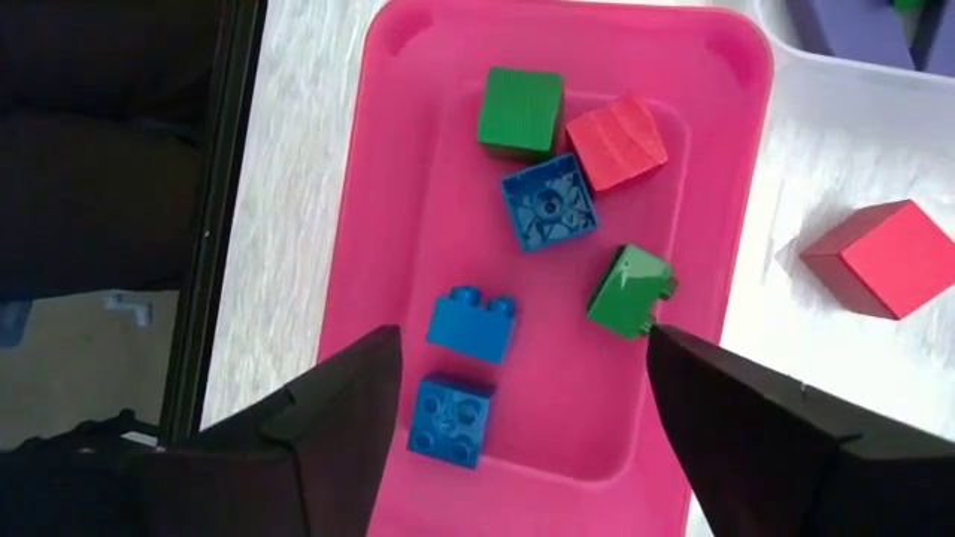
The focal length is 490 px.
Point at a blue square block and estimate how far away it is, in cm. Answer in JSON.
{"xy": [545, 191], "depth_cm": 20.0}
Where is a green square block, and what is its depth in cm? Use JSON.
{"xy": [637, 284], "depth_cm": 18.3}
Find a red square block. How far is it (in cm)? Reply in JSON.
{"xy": [881, 260], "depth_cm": 16.8}
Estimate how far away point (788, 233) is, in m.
0.199
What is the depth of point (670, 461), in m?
0.170
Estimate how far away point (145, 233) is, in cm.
53.8
